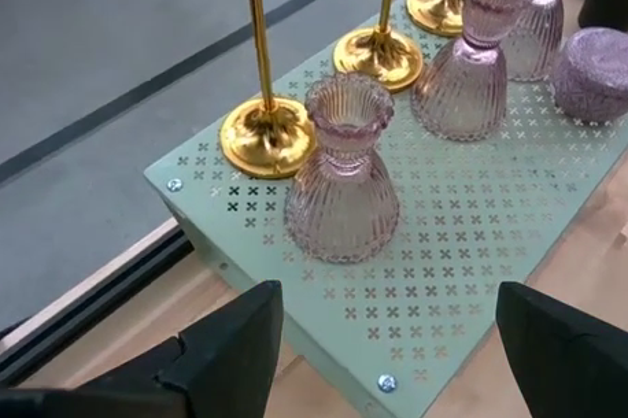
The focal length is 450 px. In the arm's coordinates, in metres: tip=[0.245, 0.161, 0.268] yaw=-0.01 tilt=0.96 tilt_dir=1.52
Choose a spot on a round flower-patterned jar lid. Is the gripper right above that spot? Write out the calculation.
Round flower-patterned jar lid: pixel (612, 60)
Where the gripper would land: (357, 413)
Gap right in the image ≈ 0.165 m
Gap up in the image ≈ 0.208 m
Image right, in the arm's axes = (cos(yaw), sin(yaw)) = (cos(-0.01), sin(-0.01)) = (1.000, -0.010)
Image up, in the arm's axes = (-sin(yaw), cos(yaw)) = (0.010, 1.000)
Move = gap right × image right + gap up × image up = 0.165 × (1.000, -0.010) + 0.208 × (0.010, 1.000) = (0.167, 0.206) m
New position = tip + move = (0.245, 0.161) + (0.167, 0.206) = (0.412, 0.367) m
Length of the move = √(0.167² + 0.206²) = 0.265 m
Lined up (within 0.02 m)? 0.265 ≥ 0.02, so no
